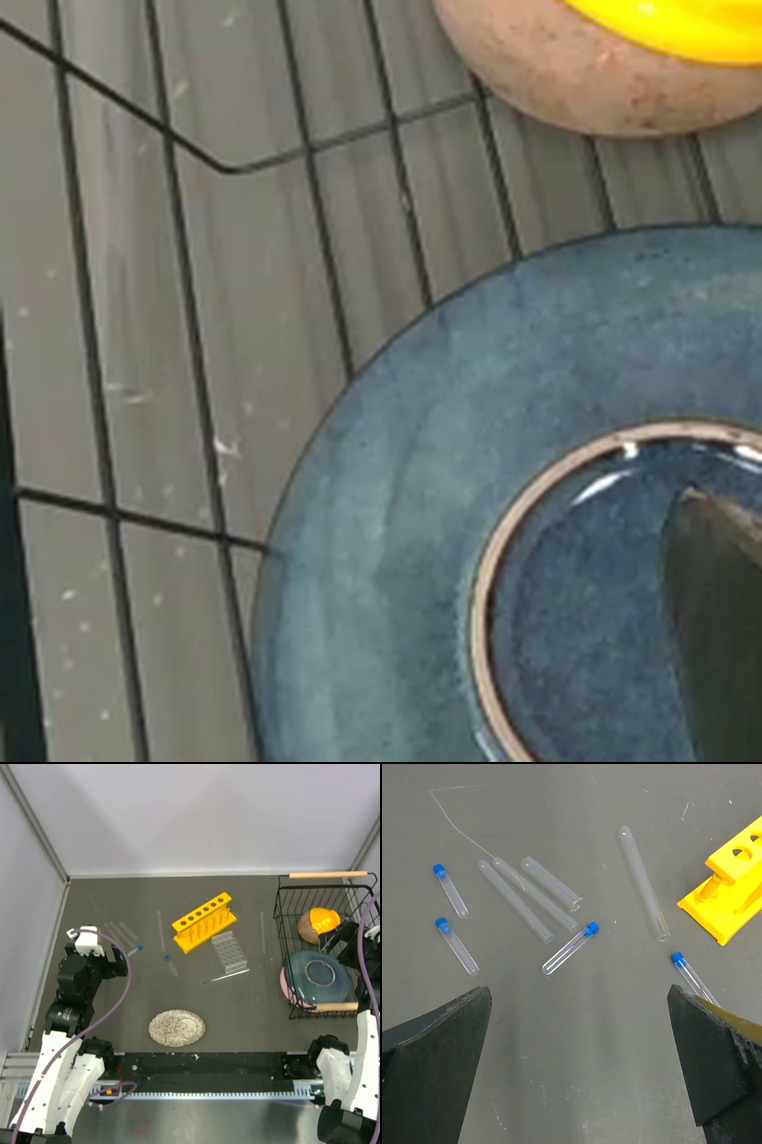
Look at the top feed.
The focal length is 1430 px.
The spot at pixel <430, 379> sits 14.0 inches from the camera.
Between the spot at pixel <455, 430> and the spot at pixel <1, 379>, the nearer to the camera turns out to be the spot at pixel <1, 379>.
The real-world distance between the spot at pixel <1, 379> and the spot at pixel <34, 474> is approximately 6.6 inches.
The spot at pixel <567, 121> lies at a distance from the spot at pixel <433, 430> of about 3.8 inches.
